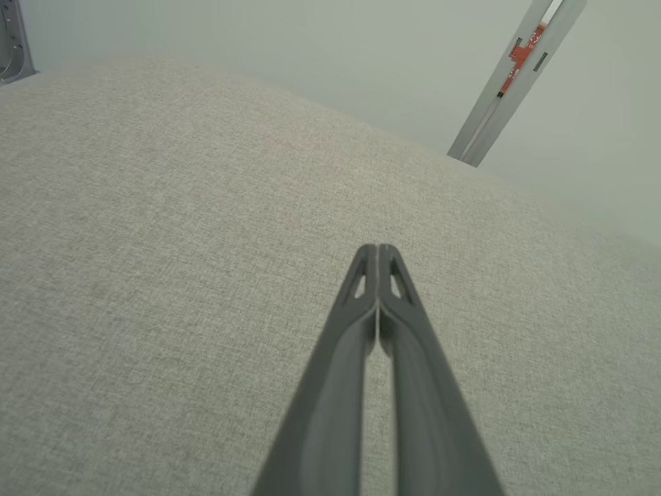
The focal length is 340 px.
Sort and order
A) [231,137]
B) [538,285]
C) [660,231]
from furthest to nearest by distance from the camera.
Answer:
1. [660,231]
2. [231,137]
3. [538,285]

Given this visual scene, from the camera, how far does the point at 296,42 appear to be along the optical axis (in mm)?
656

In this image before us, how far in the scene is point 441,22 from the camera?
0.577 meters

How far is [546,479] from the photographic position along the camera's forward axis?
17.4 cm

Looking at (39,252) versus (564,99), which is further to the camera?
(564,99)

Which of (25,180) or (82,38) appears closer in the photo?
(25,180)

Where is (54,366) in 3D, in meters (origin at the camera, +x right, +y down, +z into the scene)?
(-0.121, 0.052, 0.159)

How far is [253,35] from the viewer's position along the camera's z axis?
66.7cm

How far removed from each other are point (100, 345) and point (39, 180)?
125 millimetres

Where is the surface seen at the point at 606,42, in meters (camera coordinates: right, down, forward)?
(0.488, -0.365, 0.520)

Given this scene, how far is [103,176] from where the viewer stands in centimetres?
23.6

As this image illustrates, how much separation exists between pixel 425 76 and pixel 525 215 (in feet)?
1.374

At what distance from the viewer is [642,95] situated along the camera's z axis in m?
0.555

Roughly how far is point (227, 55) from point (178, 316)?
0.689 meters

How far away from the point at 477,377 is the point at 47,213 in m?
0.272

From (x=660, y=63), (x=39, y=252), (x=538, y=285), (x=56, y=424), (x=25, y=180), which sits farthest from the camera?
(x=660, y=63)

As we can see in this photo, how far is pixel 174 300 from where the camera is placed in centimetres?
19.0

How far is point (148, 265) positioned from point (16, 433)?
0.293ft

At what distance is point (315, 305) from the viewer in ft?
0.681

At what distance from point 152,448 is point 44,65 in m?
0.992

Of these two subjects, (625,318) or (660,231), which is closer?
(625,318)

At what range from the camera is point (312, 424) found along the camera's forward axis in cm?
5.7

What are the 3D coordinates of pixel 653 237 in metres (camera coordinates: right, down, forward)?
(0.794, -0.025, 0.733)
